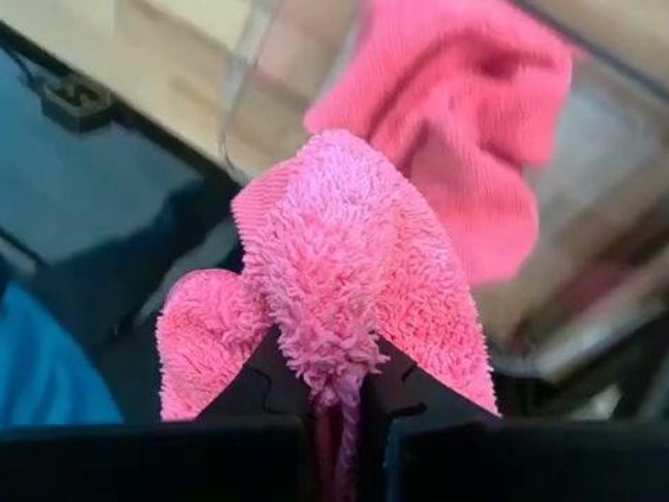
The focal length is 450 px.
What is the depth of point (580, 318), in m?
0.338
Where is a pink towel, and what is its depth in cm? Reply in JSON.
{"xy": [351, 278], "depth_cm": 8.5}
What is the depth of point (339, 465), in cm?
7.8
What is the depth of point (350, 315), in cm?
8.0
